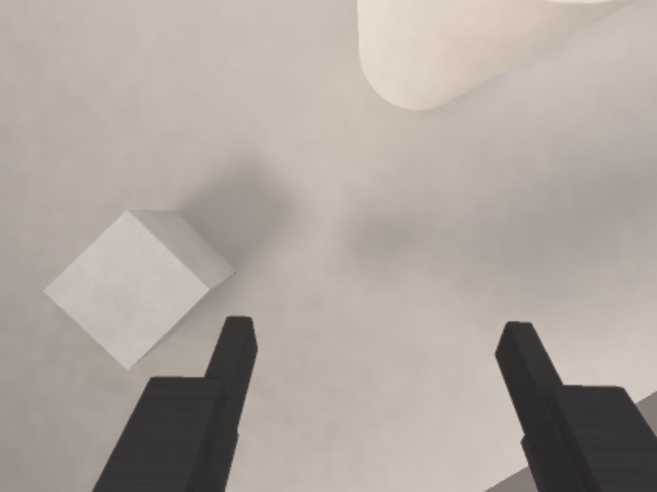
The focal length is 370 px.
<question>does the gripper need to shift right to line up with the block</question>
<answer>No.</answer>
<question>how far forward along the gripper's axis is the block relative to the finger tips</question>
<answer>12 mm.</answer>
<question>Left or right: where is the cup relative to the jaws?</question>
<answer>Right.</answer>
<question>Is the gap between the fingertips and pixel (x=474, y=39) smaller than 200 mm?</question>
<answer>Yes.</answer>
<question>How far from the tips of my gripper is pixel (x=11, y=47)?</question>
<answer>203 mm.</answer>
